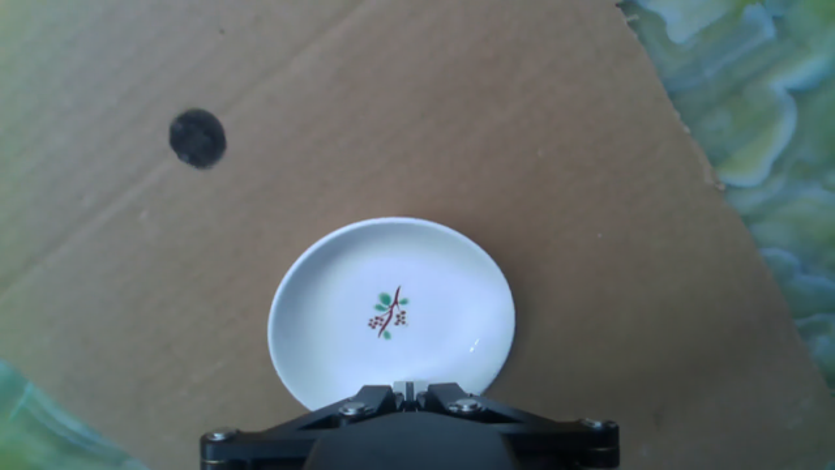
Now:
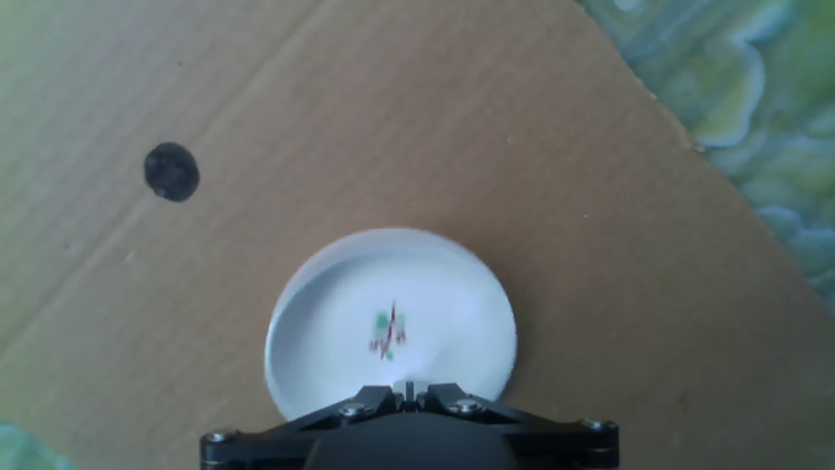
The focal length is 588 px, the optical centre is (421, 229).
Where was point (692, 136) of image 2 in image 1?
[715, 173]
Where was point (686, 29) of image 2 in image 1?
[731, 68]
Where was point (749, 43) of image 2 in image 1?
[788, 91]
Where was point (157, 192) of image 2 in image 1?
[180, 156]
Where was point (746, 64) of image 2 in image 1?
[781, 111]
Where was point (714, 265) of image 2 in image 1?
[710, 298]
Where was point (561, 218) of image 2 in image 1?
[575, 235]
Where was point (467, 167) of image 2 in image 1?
[493, 174]
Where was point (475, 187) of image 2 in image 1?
[497, 194]
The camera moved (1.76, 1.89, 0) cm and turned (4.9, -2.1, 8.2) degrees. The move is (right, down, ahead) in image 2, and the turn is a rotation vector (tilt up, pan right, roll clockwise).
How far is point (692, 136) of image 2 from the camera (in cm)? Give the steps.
Same point in image 1: (715, 173)
Lens distortion: small
With the camera's turn undone = (715, 173) rotated by (-4.9, 2.1, -8.2) degrees = (732, 179)
Disparity in y = 179 − 136 = 43 px
Pixels from centre = 179 − 229 = -50 px
Depth = (focal length × move down − pixels from centre × move ahead) ÷ disparity = (588 × 1.89 − (-50) × 0) ÷ 43 = (1111.32 − 0) ÷ 43 = 1111.32 ÷ 43 = 25.8 cm
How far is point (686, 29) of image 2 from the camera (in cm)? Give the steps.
Same point in image 1: (731, 68)
Lens distortion: small
With the camera's turn undone = (731, 68) rotated by (-4.9, 2.1, -8.2) degrees = (729, 75)
Disparity in y = 75 − 29 = 46 px
Pixels from centre = 75 − 229 = -154 px
Depth = (focal length × move down − pixels from centre × move ahead) ÷ disparity = (588 × 1.89 − (-154) × 0) ÷ 46 = (1111.32 − 0) ÷ 46 = 1111.32 ÷ 46 = 24.2 cm
